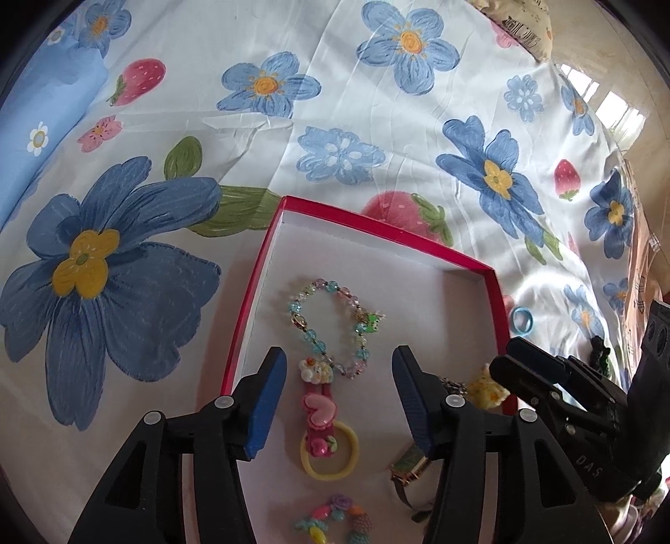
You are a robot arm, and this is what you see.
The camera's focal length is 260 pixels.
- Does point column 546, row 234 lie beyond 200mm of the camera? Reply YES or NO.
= YES
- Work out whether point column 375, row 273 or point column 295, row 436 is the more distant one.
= point column 375, row 273
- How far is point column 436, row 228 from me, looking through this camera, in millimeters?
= 300
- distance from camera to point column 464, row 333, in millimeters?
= 220
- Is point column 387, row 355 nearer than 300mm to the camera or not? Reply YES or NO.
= YES
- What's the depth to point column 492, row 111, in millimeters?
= 373
